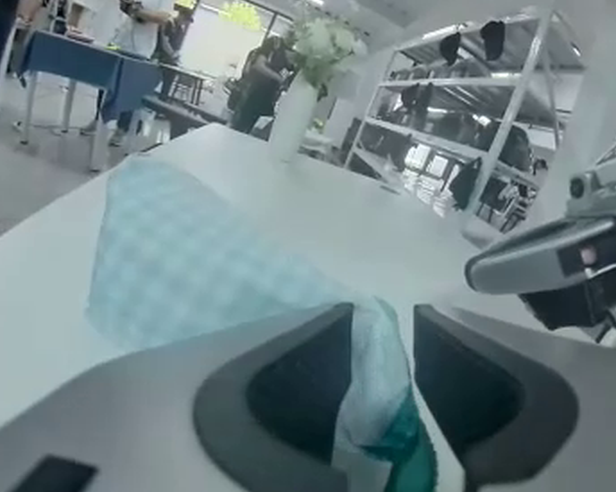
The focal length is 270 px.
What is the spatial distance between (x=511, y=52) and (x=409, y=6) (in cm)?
260.9

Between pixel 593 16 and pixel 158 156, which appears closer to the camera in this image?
pixel 158 156

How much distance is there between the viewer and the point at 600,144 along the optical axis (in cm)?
80.6

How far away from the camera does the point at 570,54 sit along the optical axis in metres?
0.839

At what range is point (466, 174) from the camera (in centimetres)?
114.6

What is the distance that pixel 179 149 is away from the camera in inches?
16.50

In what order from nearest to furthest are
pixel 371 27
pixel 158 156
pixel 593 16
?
1. pixel 158 156
2. pixel 593 16
3. pixel 371 27

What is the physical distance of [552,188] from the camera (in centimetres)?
106.8

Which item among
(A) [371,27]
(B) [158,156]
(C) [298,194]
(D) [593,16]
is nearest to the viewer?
(B) [158,156]

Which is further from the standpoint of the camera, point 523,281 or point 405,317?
point 405,317

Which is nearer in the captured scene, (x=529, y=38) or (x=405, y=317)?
(x=405, y=317)

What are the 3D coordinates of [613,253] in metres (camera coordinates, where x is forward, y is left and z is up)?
(0.107, -0.188, -0.019)

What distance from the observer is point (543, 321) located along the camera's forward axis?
0.173 metres

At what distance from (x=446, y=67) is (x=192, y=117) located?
1.802 metres

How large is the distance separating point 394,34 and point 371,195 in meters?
4.506

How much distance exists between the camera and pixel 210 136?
0.549 meters

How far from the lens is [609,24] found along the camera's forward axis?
22.06 inches

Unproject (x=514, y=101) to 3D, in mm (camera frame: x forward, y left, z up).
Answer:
(917, -978, 669)

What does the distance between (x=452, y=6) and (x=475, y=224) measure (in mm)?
2829

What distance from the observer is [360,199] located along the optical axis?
1.746 feet

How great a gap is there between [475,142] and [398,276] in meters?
1.495

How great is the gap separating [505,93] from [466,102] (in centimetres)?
66.0

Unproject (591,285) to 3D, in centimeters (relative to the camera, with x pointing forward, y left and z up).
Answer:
(13.7, -20.5, -4.5)
